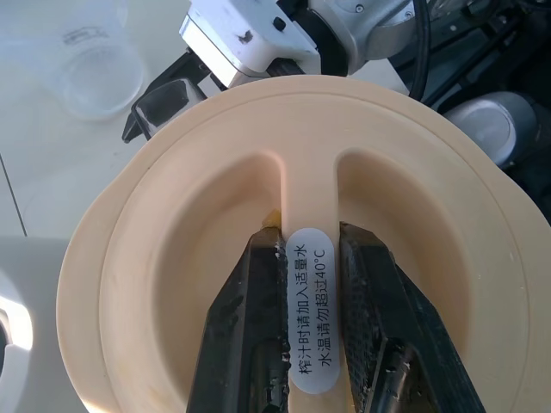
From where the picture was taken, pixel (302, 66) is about 0.164 m away.
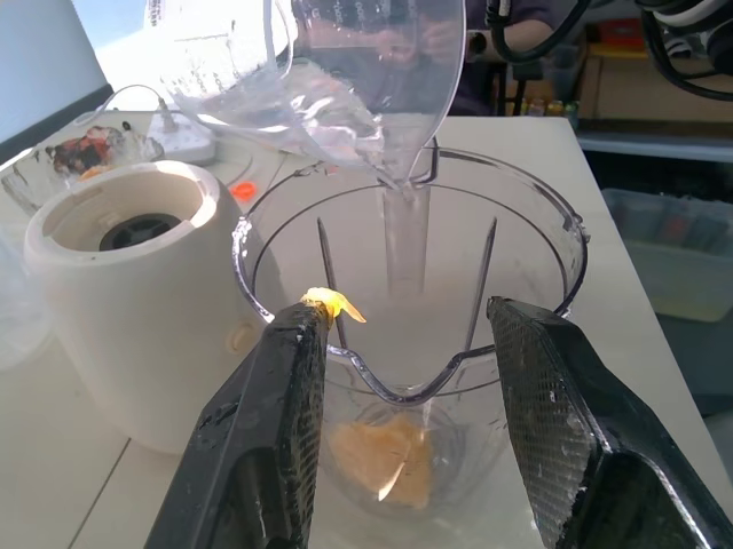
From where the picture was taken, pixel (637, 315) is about 0.366 m away.
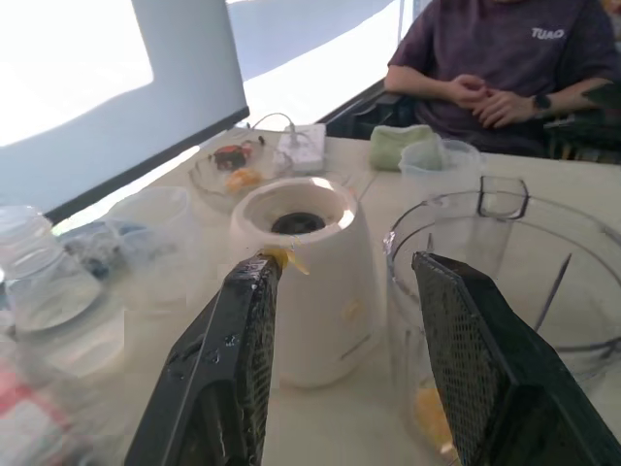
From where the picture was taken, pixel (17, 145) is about 0.684 m away.
